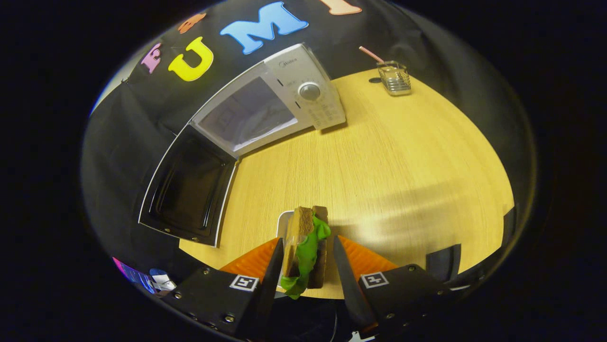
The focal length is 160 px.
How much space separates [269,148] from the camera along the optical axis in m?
0.46

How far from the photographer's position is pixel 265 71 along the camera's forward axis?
232mm

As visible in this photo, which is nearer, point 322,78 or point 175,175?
point 322,78

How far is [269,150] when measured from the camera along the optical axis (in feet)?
1.48

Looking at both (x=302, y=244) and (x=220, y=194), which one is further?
(x=220, y=194)

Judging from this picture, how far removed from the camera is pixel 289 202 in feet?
1.01

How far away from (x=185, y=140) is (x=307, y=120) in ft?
1.16

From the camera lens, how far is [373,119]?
31.6cm

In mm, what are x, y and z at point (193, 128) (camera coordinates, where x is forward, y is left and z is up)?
(349, 340, 165)

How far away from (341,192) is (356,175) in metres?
0.04

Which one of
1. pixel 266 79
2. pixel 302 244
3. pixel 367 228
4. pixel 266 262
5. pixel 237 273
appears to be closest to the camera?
pixel 237 273

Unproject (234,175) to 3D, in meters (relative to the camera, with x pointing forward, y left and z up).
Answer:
(0.475, 0.240, 0.005)

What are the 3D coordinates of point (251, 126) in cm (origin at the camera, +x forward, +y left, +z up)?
(39.4, 15.9, 16.4)

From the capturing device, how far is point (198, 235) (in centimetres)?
31.7

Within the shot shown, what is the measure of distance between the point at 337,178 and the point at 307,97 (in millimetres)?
192

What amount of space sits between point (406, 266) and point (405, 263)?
13.2 cm

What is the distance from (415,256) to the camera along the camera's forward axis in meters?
0.15

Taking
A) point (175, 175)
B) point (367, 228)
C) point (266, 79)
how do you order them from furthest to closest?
1. point (175, 175)
2. point (266, 79)
3. point (367, 228)

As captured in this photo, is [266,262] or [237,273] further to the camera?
[266,262]

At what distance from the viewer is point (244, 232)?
323mm

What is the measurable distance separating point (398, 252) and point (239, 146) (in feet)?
1.75

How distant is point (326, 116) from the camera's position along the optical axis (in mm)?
320

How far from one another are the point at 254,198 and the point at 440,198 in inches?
15.35
